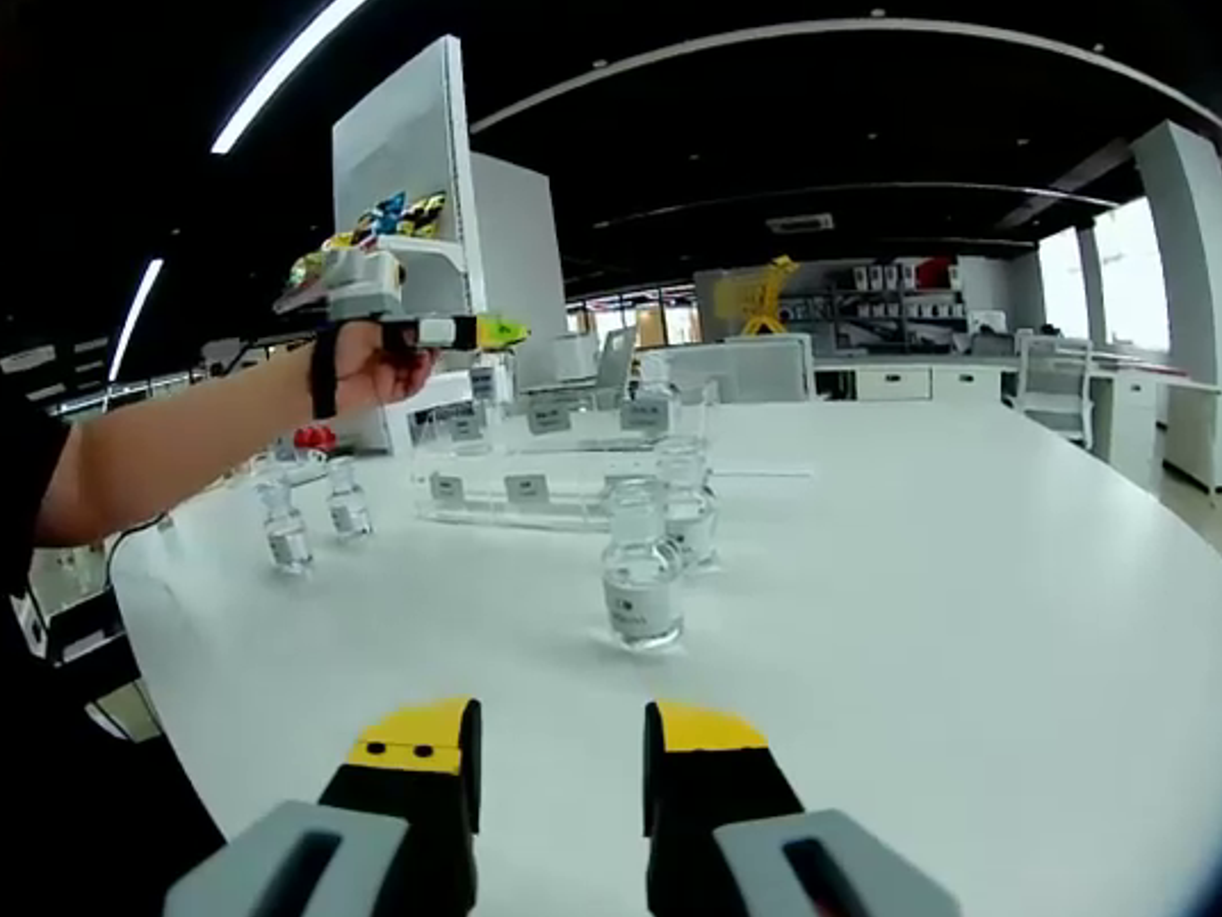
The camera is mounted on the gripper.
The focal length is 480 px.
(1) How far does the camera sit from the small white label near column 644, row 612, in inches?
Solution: 9.6 inches
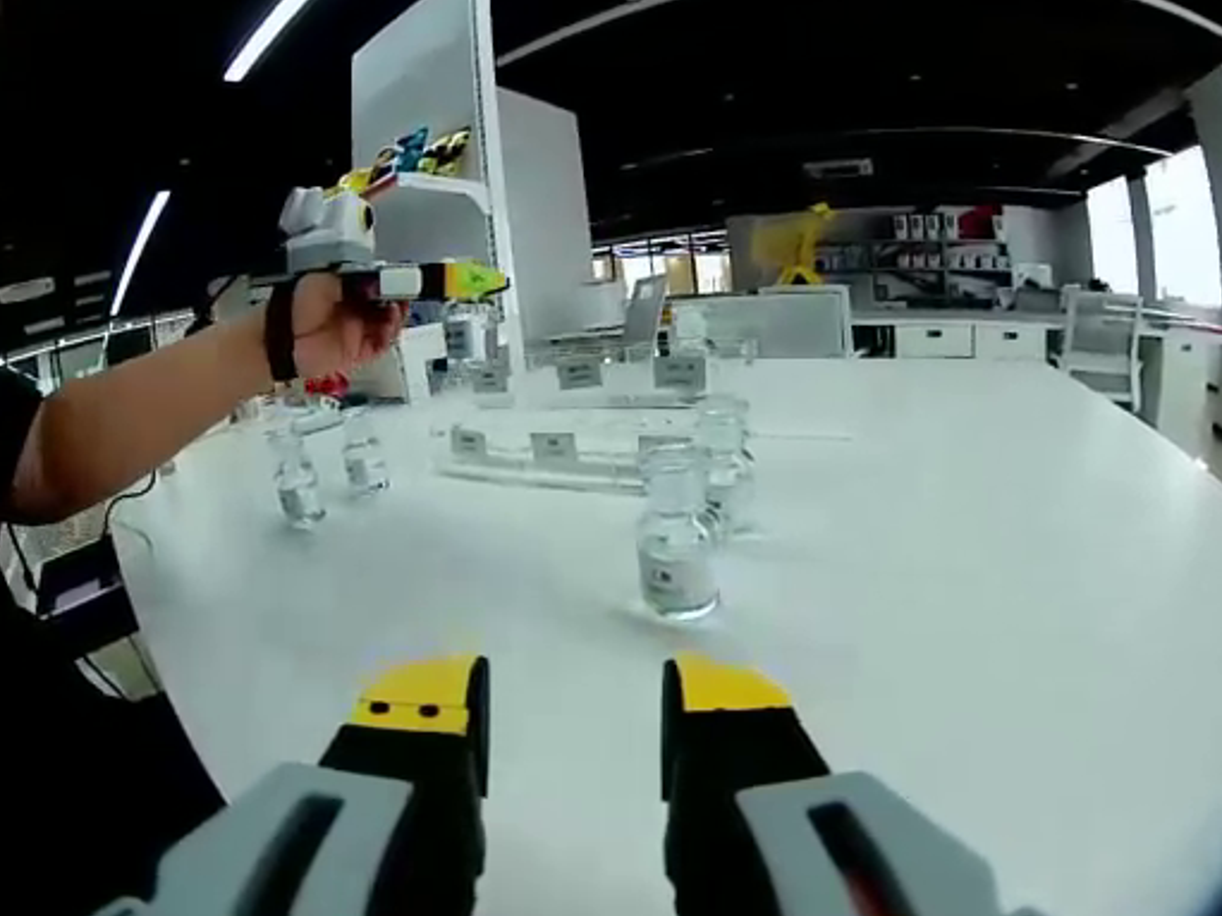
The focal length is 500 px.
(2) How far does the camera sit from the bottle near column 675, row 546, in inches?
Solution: 9.4 inches
